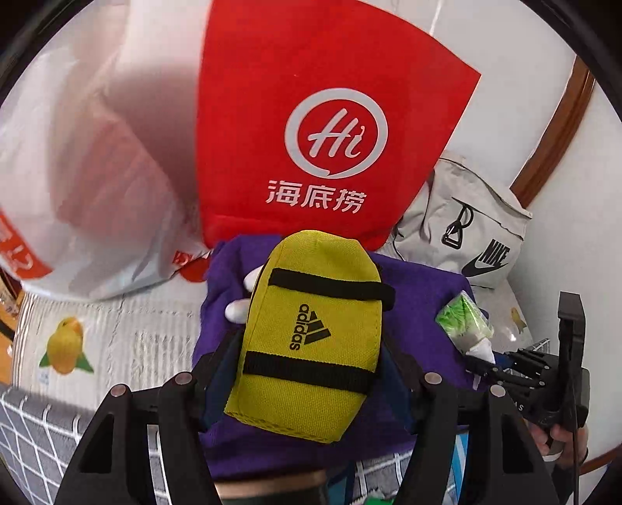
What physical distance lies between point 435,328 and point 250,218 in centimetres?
26.5

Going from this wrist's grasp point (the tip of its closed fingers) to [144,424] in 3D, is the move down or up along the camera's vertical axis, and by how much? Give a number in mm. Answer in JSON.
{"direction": "down", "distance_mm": 22}

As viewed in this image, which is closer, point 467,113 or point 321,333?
point 321,333

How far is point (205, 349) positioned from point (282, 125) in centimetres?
18.2

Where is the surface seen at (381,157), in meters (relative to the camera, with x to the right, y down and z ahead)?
(0.066, -0.100, 0.188)

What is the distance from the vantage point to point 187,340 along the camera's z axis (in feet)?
0.64

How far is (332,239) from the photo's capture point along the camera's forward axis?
0.13 m

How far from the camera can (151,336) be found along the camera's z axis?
0.18 metres

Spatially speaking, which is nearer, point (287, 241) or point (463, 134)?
point (287, 241)

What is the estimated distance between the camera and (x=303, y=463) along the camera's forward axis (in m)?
0.12

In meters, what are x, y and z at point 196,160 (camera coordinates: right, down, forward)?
(-0.094, -0.093, 0.173)

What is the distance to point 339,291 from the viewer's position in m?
0.12

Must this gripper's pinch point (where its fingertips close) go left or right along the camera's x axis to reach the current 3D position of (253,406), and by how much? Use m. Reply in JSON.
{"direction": "left", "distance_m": 0.024}

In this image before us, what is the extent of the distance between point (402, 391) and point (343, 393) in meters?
0.03

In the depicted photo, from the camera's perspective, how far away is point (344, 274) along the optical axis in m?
0.12

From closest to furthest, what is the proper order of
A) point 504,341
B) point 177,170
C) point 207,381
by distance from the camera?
point 207,381
point 177,170
point 504,341

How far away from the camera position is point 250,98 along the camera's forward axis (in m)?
0.13

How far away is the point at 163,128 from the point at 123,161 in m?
0.12

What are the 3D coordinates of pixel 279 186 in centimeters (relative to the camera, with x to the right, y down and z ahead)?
(-2.5, -7.5, 20.5)

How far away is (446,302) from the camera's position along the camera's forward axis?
297 mm

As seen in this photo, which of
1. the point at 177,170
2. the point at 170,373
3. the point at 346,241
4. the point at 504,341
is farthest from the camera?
the point at 504,341

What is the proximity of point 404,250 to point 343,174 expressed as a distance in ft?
0.59

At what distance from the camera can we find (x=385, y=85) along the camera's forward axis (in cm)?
13.2

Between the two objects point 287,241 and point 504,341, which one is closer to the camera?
point 287,241

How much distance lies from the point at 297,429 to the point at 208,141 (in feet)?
0.66

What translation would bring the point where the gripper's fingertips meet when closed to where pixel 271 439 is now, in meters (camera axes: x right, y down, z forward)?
(-0.026, 0.092, 0.015)

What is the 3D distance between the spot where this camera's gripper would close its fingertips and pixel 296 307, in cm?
2.4
